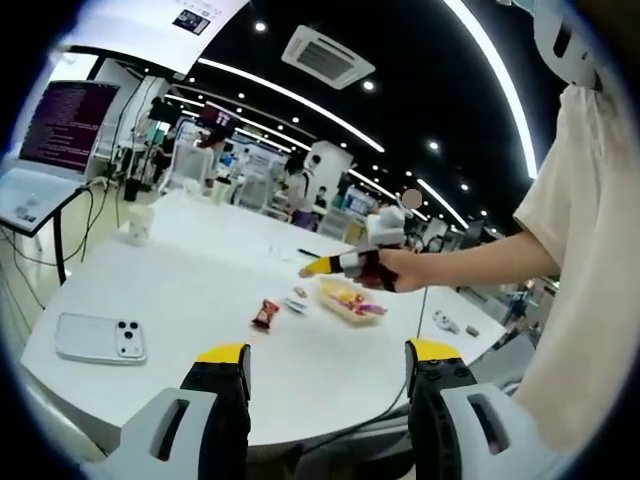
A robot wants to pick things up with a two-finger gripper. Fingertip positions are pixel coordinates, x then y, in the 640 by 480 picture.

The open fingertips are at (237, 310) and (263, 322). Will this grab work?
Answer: No

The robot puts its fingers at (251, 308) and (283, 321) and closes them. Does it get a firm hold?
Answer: Yes

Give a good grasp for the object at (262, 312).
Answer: [[252, 308], [280, 324]]

